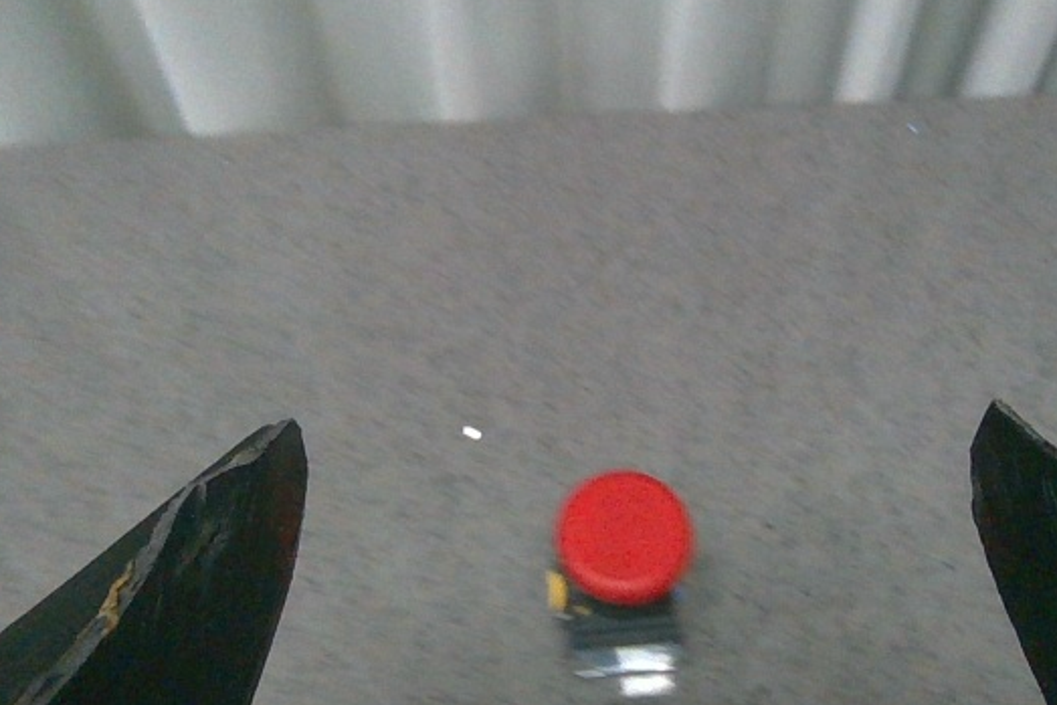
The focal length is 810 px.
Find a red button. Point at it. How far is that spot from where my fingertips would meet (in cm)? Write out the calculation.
Where the fingertips would meet: pixel (621, 440), depth ≈ 10.2 cm
Red button: pixel (625, 536), depth ≈ 22.1 cm
Ahead = object depth - fingertip depth = 22.1 - 10.2 = 11.9 cm
Right of the fingertips ≈ 1.2 cm
Down from the fingertips ≈ 5.2 cm
Total distance = √(ahead² + right² + down²) = √(11.9² + 1.2² + 5.2²) = 13.0 cm
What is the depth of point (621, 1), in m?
0.472
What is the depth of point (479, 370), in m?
0.365
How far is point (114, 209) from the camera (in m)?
0.458
